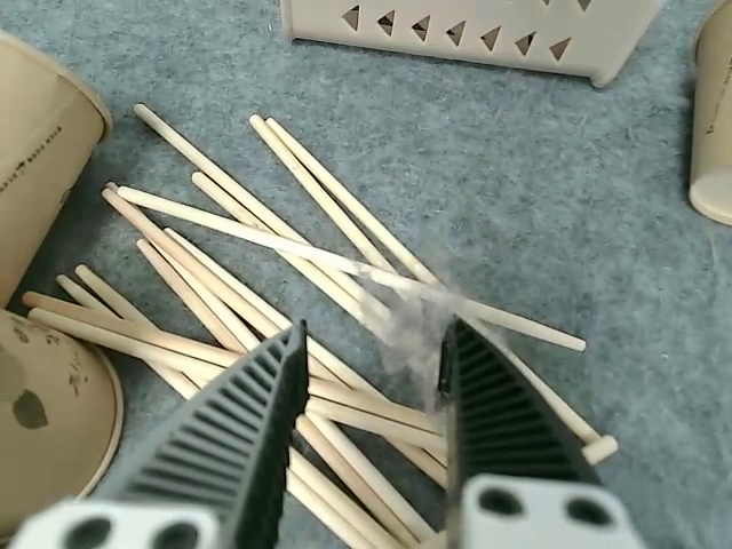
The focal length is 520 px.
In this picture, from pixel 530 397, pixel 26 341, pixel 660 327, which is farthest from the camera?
pixel 660 327

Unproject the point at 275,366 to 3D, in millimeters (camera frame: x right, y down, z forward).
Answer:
(-18, 21, 113)

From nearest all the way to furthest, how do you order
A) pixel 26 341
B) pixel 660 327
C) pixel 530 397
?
pixel 530 397
pixel 26 341
pixel 660 327

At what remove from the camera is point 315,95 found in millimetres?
250

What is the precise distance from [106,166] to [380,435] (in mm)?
170

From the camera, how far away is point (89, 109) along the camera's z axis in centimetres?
21.7

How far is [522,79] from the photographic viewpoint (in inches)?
10.05

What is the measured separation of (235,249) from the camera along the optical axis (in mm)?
218

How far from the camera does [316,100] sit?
9.81 inches

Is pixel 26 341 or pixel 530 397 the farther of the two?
pixel 26 341

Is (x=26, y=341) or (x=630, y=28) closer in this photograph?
(x=26, y=341)

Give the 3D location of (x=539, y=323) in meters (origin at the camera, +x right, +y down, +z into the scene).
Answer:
(0.073, 0.021, 0.207)

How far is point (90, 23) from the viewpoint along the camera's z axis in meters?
0.265

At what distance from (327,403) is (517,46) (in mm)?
188

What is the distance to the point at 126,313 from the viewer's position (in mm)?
204

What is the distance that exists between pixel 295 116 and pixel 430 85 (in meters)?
0.068

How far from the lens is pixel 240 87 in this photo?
252mm

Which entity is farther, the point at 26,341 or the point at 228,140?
the point at 228,140

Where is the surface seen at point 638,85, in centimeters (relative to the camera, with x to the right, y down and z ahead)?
(13.8, -9.1, 25.6)

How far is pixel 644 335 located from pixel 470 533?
0.165m

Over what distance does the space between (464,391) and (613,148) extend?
0.603 feet

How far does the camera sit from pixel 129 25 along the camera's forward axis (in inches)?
10.45

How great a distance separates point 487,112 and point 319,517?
0.621 ft
